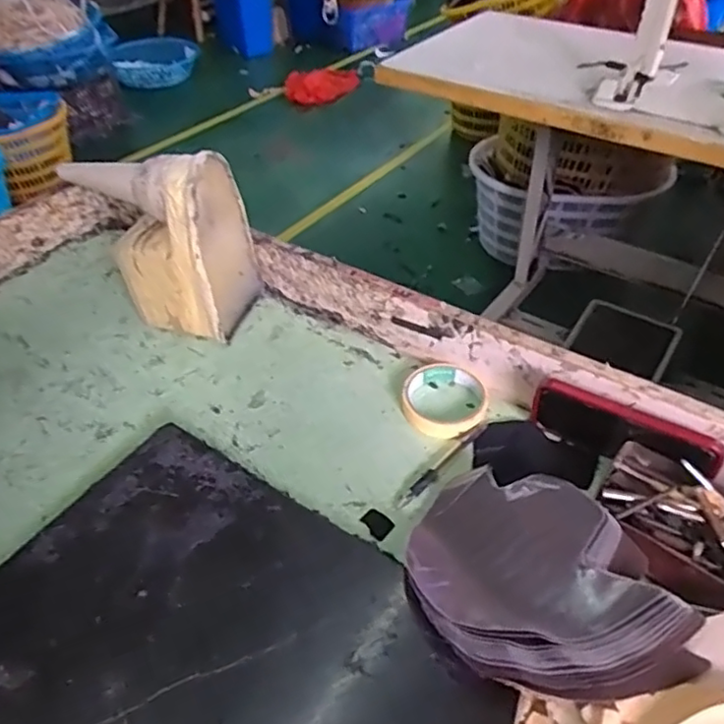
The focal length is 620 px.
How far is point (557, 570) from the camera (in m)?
0.442
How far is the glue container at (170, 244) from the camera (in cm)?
71.3
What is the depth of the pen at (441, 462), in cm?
58.7
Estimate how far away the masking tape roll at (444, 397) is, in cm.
63.6
